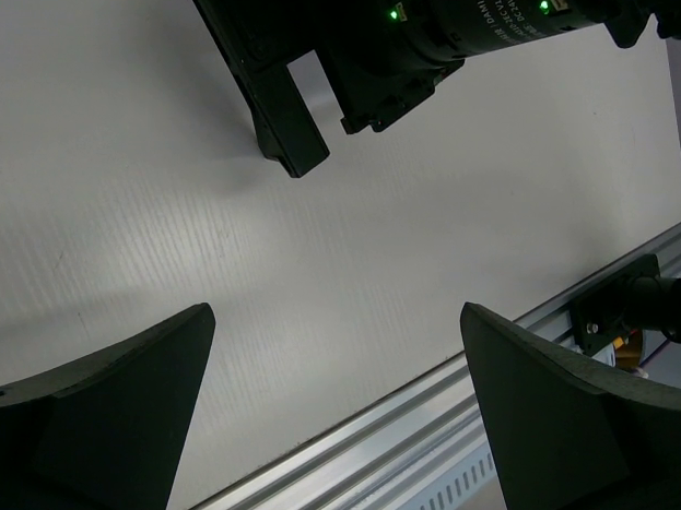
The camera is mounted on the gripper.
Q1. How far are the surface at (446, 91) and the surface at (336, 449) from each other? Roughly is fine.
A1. Approximately 32cm.

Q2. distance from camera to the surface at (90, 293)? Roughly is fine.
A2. Approximately 24cm.

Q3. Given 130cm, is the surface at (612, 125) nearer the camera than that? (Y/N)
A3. Y.

